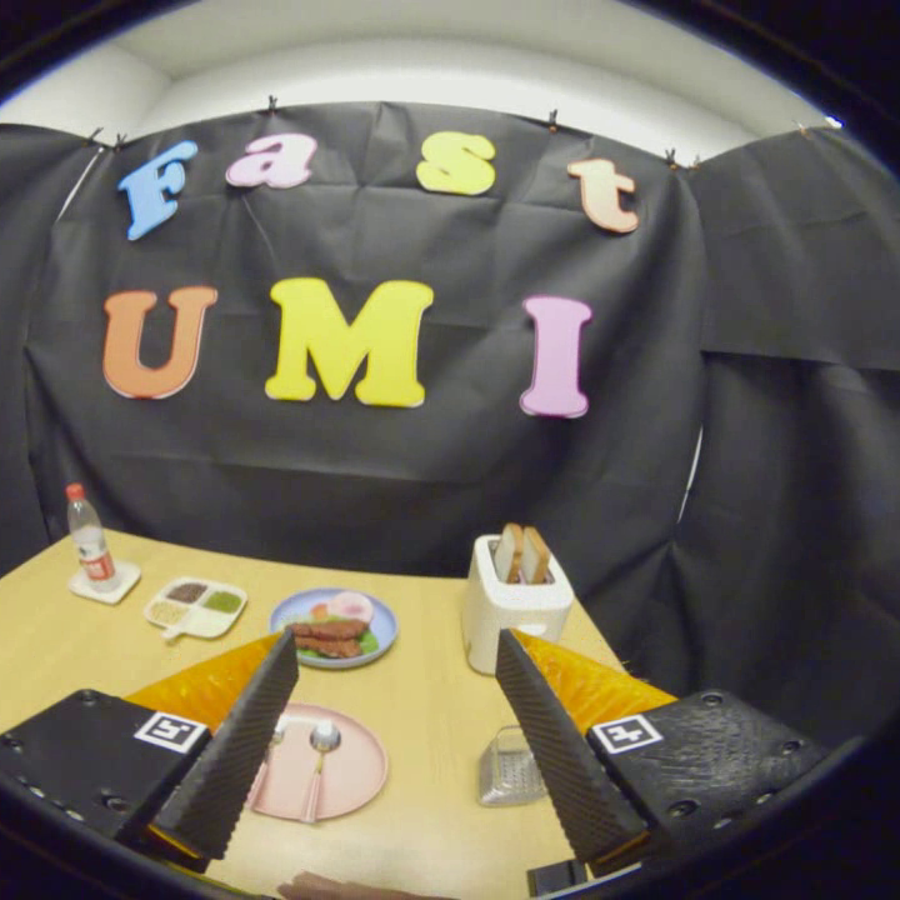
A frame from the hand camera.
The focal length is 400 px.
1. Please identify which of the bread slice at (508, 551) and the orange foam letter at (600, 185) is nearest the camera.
the bread slice
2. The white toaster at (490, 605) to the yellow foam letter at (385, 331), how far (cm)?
64.8 cm
